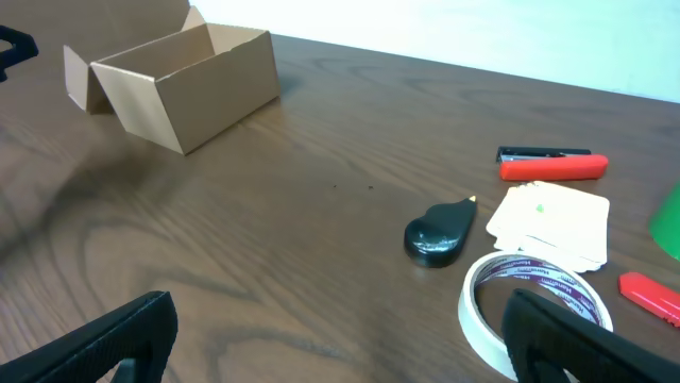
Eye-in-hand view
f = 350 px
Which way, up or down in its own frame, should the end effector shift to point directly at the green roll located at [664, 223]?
down
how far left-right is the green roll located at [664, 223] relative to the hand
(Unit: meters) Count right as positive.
0.272
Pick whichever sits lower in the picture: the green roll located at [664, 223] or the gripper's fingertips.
The gripper's fingertips.
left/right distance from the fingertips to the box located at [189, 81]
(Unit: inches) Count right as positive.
-6.9
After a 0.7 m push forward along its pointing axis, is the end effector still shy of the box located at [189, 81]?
No.
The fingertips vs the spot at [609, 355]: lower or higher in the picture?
Higher.
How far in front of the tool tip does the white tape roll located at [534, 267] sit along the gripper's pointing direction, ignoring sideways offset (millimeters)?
141
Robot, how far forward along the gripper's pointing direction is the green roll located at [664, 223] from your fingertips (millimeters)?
178
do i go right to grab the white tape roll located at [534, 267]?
Yes.
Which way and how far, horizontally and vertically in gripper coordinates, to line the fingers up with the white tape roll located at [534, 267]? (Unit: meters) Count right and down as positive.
(0.149, 0.090)
